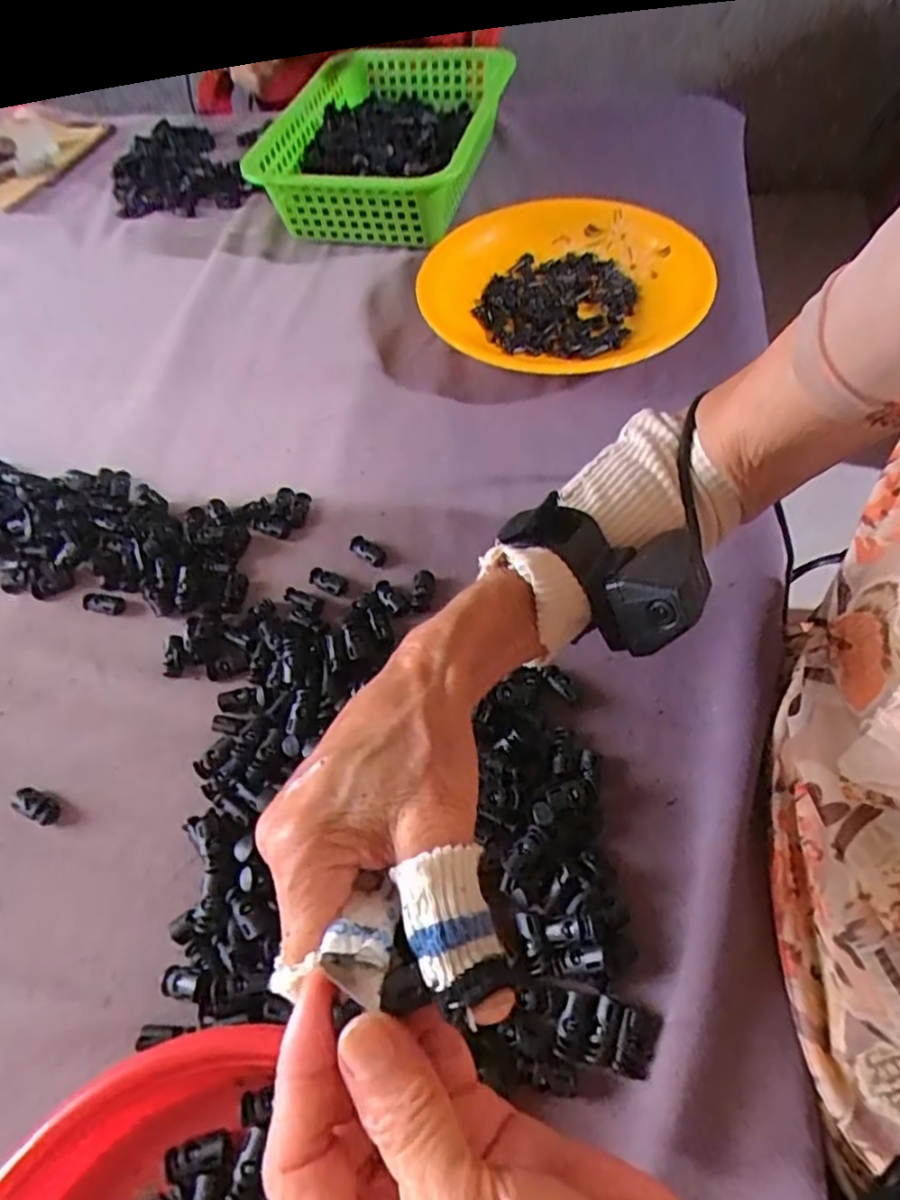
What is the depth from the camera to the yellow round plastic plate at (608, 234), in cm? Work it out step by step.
Edge pixels: (414, 286), (718, 286)
Physical span parallel to the image plane: about 27.3 cm
Span in pixels = 718 - 414 = 304 px
Focal length: about 660 px
Depth = focal length * physical span / span in pixels = 660 * 27.3 / 304 = 59.3 cm
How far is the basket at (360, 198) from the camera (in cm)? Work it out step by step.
Edge pixels: (248, 149), (486, 147)
Physical span parallel to the image plane: about 26.5 cm
Span in pixels = sqrt((486 - 248)^2 + (149 - 147)^2) = 238 px
Depth = focal length * physical span / span in pixels = 660 * 26.5 / 238 = 73.5 cm
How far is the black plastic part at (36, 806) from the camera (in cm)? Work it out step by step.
Edge pixels: (14, 793), (60, 817)
Physical span parallel to the image plane: about 3.1 cm
Span in pixels = sqrt((60 - 14)^2 + (817 - 793)^2) = 52 px
Depth = focal length * physical span / span in pixels = 660 * 3.1 / 52 = 39.3 cm
